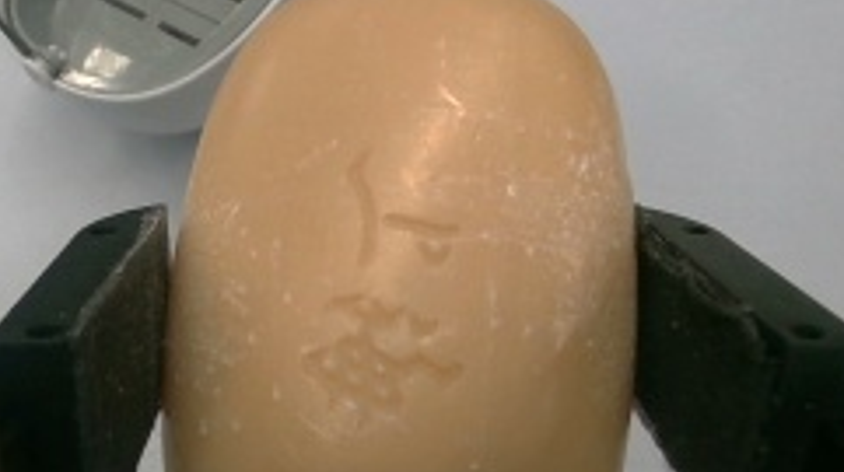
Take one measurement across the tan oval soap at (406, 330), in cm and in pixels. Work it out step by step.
Real size ≈ 5.4 cm
Edge pixels: (169, 330), (632, 330)
Size in pixels = 632 - 169 = 463 px
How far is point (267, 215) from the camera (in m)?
0.08
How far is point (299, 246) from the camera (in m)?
0.08
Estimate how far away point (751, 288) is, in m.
0.08
